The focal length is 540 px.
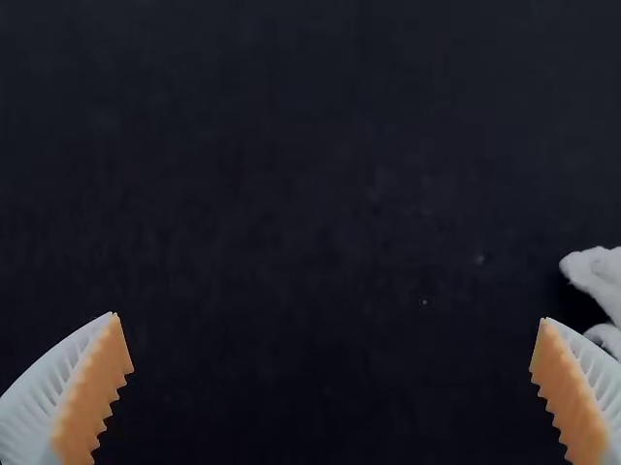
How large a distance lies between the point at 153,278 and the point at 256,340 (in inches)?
2.00

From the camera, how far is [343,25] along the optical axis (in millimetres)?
312

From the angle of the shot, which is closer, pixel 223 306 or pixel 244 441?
pixel 244 441

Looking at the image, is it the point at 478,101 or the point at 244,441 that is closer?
the point at 244,441

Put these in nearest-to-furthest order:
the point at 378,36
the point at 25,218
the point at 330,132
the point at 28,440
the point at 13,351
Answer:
1. the point at 28,440
2. the point at 13,351
3. the point at 25,218
4. the point at 330,132
5. the point at 378,36

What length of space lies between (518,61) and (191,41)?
21.1cm

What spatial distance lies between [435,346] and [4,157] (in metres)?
0.236

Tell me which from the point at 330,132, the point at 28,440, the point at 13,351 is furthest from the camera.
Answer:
the point at 330,132

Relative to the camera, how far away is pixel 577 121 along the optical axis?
300 millimetres

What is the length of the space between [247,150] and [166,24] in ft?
0.398

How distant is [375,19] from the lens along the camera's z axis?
1.050 ft

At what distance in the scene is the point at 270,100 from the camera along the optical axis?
0.270m

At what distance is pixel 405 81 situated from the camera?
291 mm

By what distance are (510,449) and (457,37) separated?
257 millimetres

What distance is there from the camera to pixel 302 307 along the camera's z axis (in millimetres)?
215

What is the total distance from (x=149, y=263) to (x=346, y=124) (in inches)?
4.77

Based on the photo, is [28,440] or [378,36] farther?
[378,36]

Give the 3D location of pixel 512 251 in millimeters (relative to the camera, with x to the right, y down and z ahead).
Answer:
(84, 4, 242)

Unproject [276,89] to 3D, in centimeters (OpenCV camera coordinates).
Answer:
(-3.1, -8.1, 27.4)

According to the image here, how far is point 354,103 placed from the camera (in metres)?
0.276

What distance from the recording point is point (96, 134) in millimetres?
245

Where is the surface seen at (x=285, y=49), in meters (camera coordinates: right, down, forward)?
(-0.028, -0.112, 0.293)

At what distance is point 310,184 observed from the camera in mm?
246
